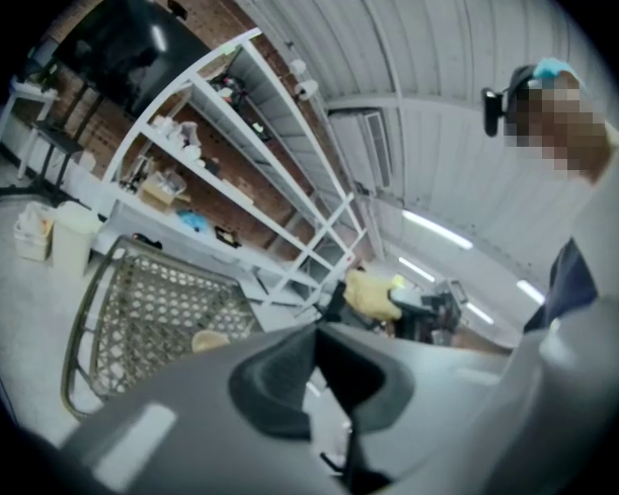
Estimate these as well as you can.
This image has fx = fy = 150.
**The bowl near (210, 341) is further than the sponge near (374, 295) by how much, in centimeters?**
12 cm

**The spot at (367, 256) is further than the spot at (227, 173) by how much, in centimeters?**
355 cm

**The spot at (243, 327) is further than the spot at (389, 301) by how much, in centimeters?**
32 cm

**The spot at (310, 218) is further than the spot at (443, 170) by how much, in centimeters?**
98 cm

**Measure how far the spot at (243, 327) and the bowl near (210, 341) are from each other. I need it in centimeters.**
20 cm

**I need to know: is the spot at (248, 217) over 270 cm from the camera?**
no

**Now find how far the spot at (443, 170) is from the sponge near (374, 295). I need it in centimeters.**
215 cm

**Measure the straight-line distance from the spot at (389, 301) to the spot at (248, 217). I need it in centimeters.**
188 cm

